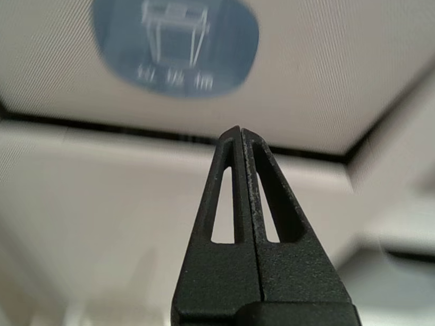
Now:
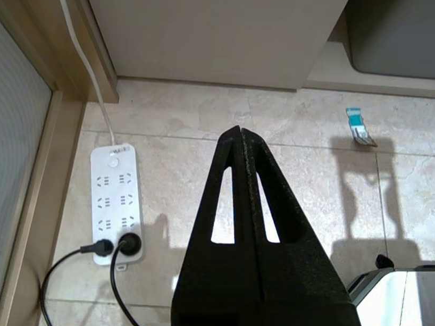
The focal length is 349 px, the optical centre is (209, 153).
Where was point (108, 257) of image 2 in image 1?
out of view
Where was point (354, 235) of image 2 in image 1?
out of view
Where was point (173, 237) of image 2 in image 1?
out of view
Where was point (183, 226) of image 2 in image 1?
out of view
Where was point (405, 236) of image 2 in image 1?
out of view
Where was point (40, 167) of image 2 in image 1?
out of view
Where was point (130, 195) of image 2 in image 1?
out of view
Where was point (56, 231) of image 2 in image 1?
out of view
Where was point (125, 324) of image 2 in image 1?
out of view
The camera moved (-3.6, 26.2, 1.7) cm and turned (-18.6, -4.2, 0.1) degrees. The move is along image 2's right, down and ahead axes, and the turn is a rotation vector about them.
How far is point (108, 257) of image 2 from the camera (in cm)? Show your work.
In image 1: out of view, so can't triangulate
Depth by eye ≈ 63.0 cm
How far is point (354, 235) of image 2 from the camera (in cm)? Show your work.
In image 1: out of view, so can't triangulate
Depth by eye ≈ 69.0 cm
